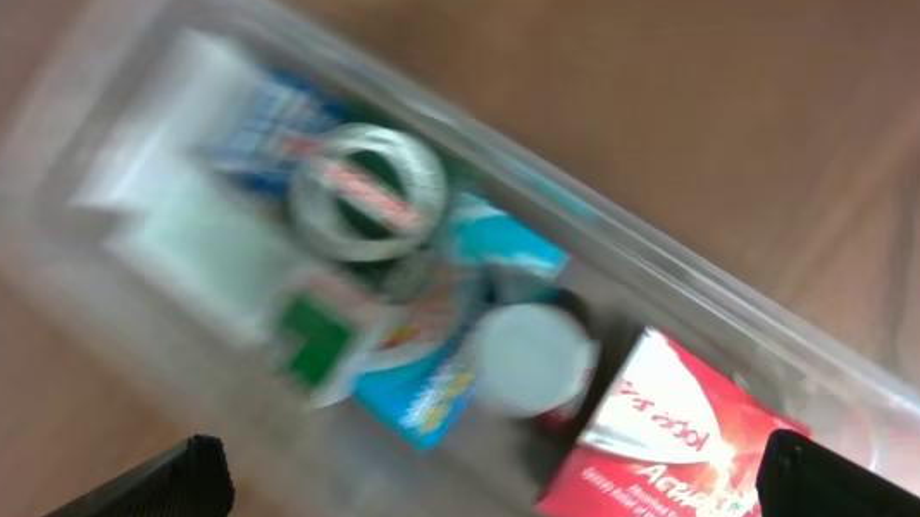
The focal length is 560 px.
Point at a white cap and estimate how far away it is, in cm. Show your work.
Position in the image: (531, 359)
Endpoints: (516, 306), (546, 409)
Span in the image = sqrt((546 - 516)^2 + (409 - 306)^2) = 107 px
True span: about 4.3 cm
Depth = focal length * true span / span in the image = 560 * 4.3 / 107 = 22.5 cm
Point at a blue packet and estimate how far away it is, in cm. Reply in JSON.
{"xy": [426, 386], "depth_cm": 25.0}
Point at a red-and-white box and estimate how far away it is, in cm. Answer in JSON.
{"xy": [665, 445], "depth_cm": 22.4}
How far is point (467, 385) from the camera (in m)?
0.253
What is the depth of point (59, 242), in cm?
34.0
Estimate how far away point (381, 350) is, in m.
0.252
